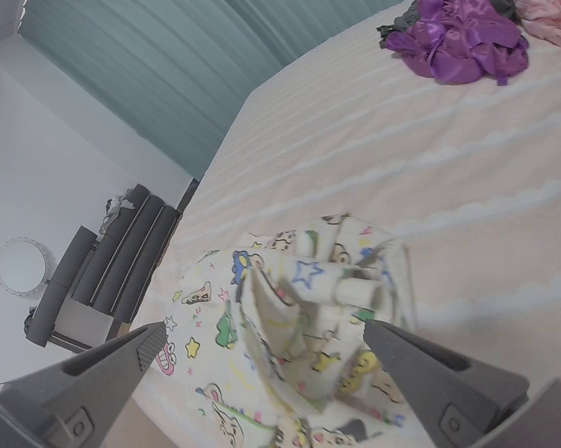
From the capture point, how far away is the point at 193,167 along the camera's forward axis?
2136 mm

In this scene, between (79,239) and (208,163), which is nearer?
(79,239)

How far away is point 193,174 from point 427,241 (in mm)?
2405

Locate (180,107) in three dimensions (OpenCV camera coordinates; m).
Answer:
(-0.870, -1.039, 1.579)

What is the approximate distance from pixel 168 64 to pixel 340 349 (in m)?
1.97

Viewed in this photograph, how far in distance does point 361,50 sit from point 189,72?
1.43 metres

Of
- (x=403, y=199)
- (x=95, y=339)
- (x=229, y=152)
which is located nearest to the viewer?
(x=403, y=199)

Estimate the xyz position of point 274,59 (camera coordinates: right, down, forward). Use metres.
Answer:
(-0.021, -1.137, 1.217)

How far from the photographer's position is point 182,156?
2.02 metres

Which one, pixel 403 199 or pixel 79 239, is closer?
pixel 403 199

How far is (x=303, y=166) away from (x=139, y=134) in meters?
2.26

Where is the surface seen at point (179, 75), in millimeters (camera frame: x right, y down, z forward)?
(-785, -1196, 1332)

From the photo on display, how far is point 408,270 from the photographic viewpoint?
0.14m

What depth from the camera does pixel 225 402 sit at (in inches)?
5.11

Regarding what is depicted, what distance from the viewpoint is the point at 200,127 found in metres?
1.75

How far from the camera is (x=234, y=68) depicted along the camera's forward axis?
50.94 inches

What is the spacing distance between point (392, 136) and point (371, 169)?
0.06 meters

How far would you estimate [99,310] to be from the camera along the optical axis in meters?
1.21

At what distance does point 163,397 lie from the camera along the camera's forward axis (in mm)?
215

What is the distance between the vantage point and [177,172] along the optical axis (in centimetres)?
208.6

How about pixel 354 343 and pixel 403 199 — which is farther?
pixel 403 199

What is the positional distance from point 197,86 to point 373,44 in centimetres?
146.9

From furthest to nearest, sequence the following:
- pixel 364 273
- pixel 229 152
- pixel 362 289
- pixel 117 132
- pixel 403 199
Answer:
pixel 117 132
pixel 229 152
pixel 403 199
pixel 364 273
pixel 362 289
